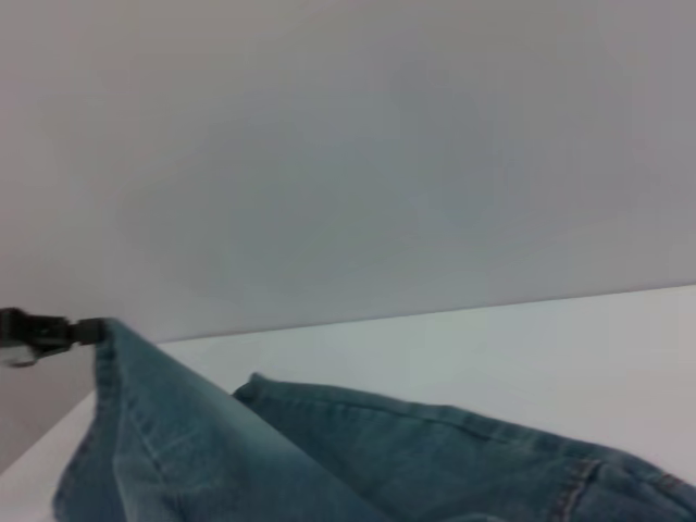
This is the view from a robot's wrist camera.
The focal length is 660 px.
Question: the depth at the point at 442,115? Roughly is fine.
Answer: Close to 42 centimeters.

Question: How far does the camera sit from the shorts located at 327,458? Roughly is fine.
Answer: That's 47 centimeters.

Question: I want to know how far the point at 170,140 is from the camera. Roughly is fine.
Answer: Somewhere near 60 centimeters.

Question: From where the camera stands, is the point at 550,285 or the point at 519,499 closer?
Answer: The point at 519,499 is closest.

